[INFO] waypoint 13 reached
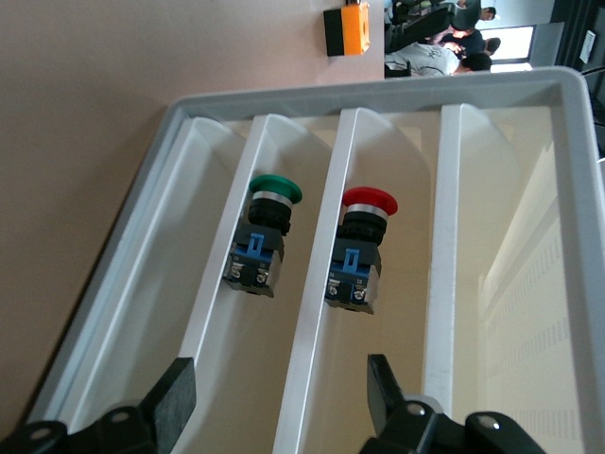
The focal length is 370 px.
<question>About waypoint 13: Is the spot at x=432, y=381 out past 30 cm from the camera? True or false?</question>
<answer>false</answer>
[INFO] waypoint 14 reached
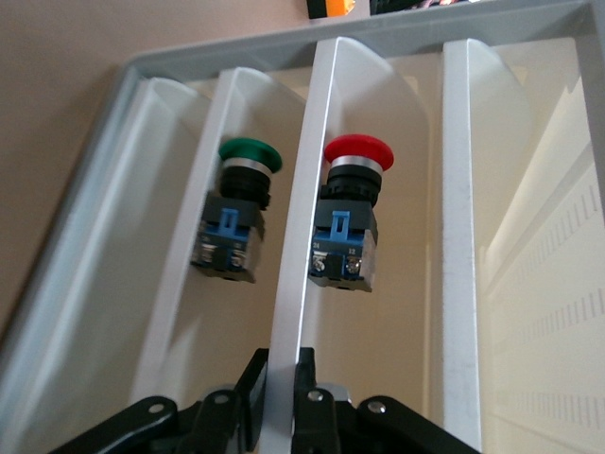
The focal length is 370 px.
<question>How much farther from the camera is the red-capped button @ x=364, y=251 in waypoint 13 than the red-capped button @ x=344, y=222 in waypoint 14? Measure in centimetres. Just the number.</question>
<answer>4.8</answer>
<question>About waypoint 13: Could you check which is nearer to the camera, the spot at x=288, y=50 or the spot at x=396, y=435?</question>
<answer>spot at x=396, y=435</answer>
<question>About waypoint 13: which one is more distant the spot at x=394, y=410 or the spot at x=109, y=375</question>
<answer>spot at x=109, y=375</answer>
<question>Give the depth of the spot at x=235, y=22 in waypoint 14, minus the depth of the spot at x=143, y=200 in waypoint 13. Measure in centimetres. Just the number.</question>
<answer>14.0</answer>
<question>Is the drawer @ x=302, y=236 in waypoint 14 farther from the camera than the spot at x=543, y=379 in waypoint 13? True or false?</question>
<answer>false</answer>
